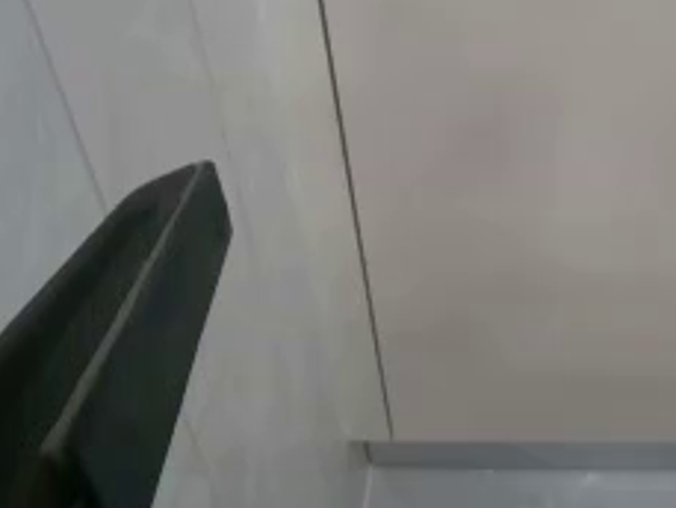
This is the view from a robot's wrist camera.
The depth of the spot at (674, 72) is 50 cm.
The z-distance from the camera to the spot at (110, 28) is 32 cm.
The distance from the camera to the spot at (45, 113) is 28 cm.
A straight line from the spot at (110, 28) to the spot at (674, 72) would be 31 cm long.
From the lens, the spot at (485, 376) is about 70 cm away.
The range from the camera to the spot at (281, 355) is 56 cm.
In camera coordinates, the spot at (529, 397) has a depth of 71 cm.
